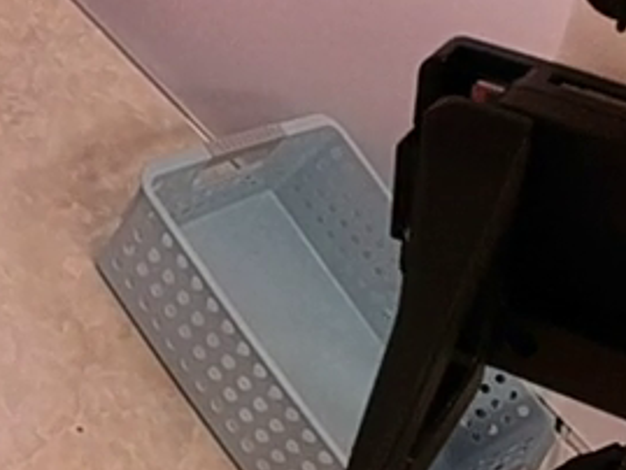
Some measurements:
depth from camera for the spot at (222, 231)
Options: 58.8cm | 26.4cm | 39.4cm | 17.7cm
58.8cm
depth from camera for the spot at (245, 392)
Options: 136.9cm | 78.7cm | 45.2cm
45.2cm
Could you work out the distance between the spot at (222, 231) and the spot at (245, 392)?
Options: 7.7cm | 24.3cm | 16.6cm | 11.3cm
16.6cm
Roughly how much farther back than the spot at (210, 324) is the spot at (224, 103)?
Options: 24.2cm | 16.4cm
24.2cm
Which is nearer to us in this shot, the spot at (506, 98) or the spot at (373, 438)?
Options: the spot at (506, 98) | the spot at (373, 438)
the spot at (373, 438)
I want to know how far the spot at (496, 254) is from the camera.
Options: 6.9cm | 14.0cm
14.0cm
